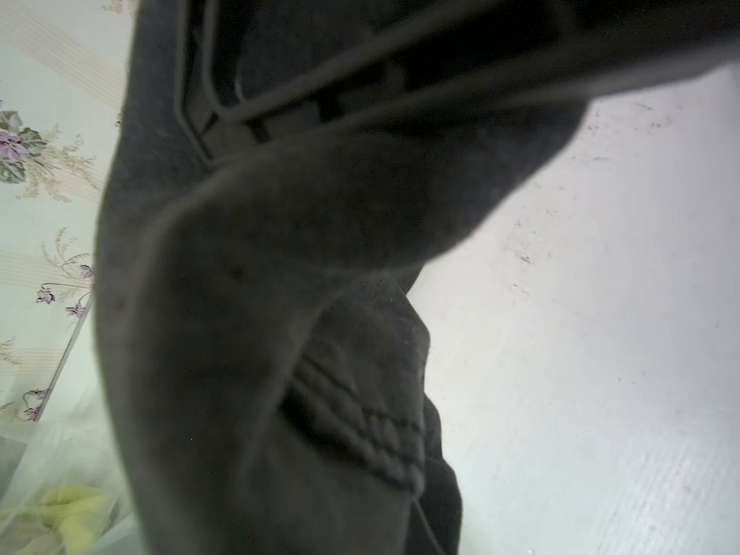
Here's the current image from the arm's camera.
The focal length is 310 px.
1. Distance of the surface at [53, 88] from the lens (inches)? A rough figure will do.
12 in
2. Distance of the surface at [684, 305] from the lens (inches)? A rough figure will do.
8 in
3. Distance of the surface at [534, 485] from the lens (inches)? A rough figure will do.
8 in
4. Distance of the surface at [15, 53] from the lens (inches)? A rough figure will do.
11 in
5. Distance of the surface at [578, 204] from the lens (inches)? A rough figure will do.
9 in
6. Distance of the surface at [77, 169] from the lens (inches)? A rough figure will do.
14 in
